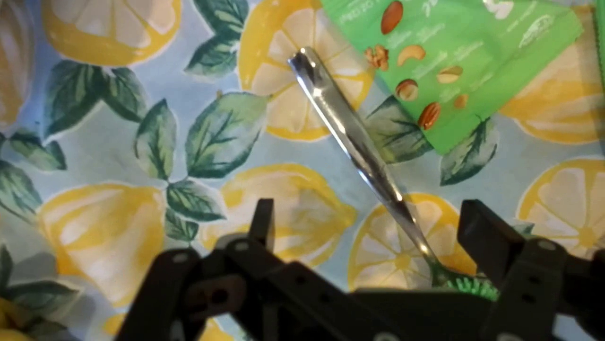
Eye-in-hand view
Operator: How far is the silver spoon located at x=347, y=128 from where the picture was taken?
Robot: 18.6 centimeters.
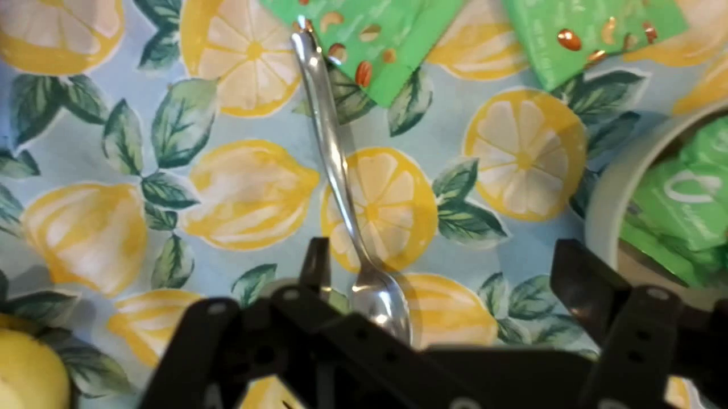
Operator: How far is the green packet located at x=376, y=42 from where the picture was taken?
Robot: 23.1 centimeters.
